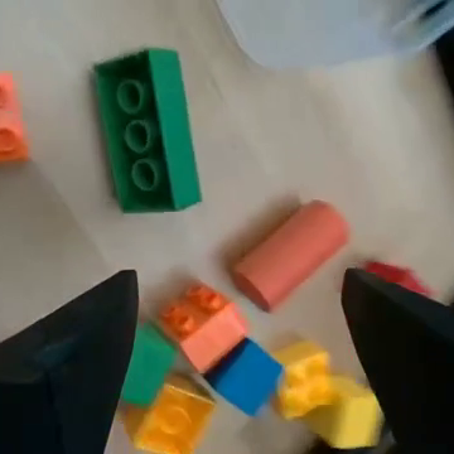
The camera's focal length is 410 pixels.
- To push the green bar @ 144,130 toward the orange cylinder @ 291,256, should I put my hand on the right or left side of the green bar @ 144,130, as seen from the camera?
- Left.
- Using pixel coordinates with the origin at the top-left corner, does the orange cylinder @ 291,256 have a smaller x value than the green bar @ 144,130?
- No.
